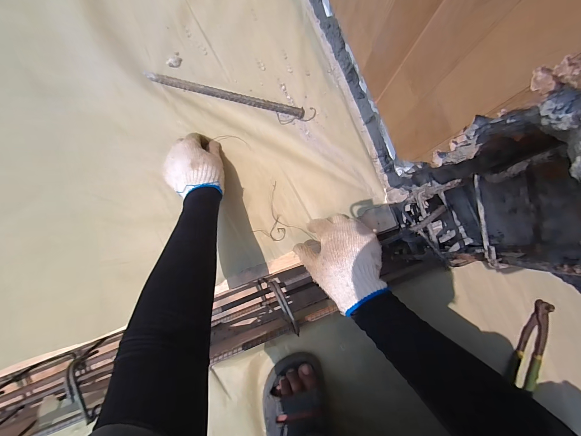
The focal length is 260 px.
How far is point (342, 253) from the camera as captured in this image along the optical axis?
14.21 inches

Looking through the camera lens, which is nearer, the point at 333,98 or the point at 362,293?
the point at 362,293

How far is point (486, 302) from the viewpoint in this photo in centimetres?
53.9

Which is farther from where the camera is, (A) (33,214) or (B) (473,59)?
(A) (33,214)

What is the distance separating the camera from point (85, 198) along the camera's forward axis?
535mm

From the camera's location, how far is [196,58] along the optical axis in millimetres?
564

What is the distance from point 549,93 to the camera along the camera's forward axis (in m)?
0.178

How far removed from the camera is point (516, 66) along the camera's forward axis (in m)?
0.184

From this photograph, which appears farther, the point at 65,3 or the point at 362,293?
the point at 65,3

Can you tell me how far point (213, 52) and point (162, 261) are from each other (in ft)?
1.550

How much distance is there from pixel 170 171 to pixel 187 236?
6.26 inches

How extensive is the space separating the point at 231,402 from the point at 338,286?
1.044ft

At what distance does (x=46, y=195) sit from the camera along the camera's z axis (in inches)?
21.71

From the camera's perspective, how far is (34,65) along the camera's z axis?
524mm

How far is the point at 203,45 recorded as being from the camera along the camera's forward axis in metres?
0.565

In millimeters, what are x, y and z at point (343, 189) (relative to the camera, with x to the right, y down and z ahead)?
(108, -58, 535)

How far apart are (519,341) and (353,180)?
0.467 m

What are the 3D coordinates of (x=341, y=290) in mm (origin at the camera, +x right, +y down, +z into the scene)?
(69, 96, 351)

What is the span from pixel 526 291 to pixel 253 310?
62.9cm

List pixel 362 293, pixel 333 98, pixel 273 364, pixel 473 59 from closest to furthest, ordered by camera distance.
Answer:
pixel 473 59 < pixel 362 293 < pixel 273 364 < pixel 333 98

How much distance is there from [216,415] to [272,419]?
101mm

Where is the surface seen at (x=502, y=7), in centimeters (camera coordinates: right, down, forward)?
(14.6, -14.5, 18.0)

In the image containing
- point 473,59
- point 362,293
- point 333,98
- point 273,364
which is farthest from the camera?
point 333,98
